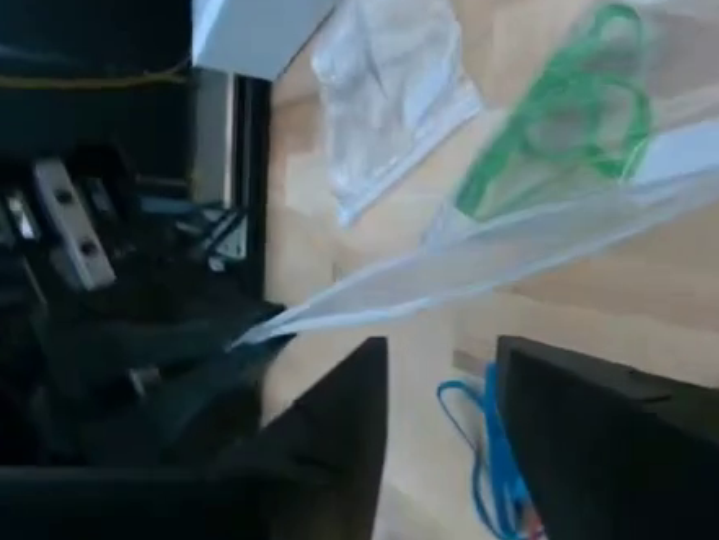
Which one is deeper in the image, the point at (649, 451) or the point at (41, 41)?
The point at (41, 41).

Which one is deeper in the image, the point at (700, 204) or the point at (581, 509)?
The point at (700, 204).

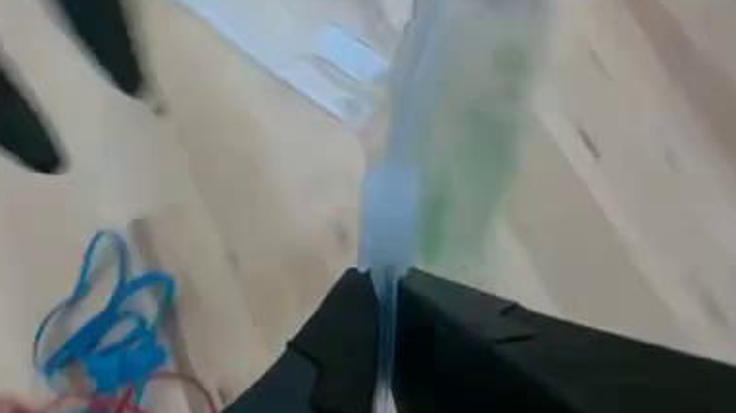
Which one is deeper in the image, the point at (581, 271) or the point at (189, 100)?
The point at (189, 100).

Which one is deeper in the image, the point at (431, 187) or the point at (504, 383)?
The point at (431, 187).

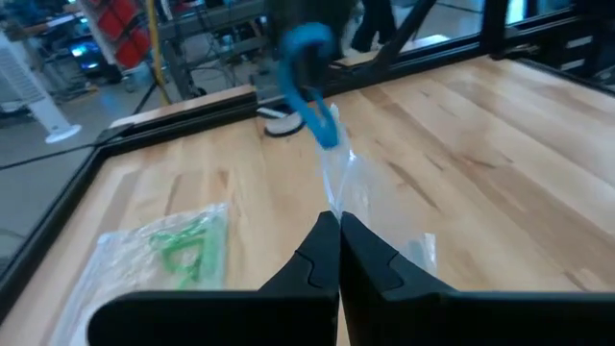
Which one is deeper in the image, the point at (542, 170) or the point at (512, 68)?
The point at (512, 68).

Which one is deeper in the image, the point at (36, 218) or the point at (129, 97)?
The point at (129, 97).

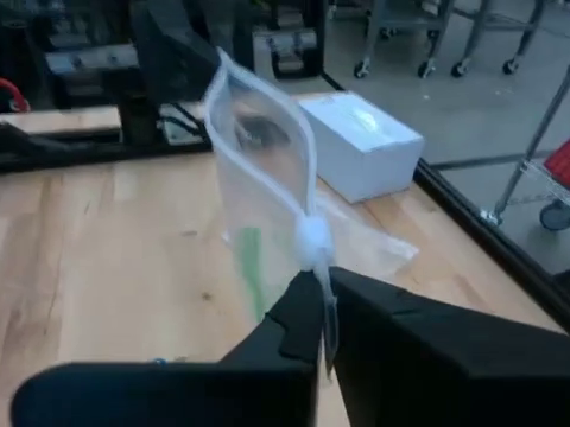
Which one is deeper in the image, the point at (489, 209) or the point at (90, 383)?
The point at (489, 209).

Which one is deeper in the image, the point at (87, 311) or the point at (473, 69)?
The point at (473, 69).

